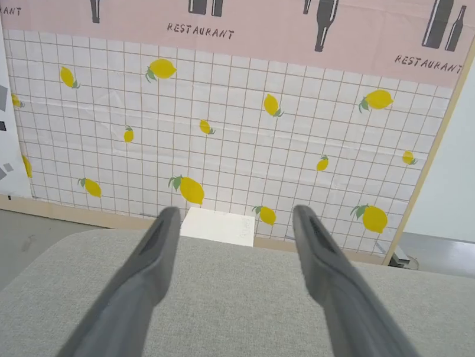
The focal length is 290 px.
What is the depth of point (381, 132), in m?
0.810
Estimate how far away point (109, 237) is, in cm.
44.4
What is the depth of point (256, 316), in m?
0.313
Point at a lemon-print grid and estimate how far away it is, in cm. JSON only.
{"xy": [250, 163], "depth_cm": 89.0}
